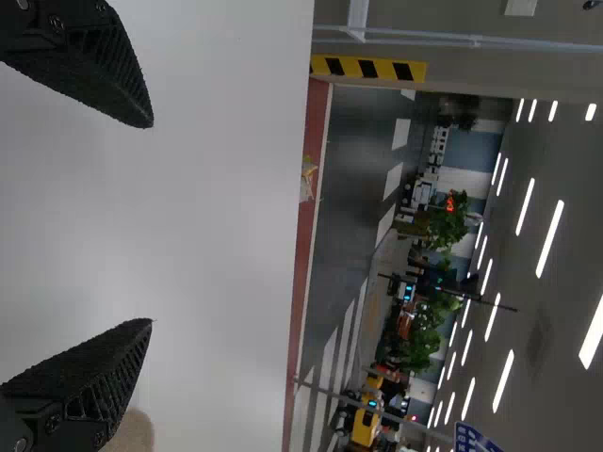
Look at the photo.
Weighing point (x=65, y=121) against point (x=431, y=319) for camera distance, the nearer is point (x=65, y=121).
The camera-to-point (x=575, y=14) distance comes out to 1.59 metres.
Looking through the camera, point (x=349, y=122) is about 3.93 metres away.
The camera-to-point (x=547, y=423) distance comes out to 4.18 metres.
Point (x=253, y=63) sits 0.39 metres from the camera.
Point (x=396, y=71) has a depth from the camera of 1.95 metres.
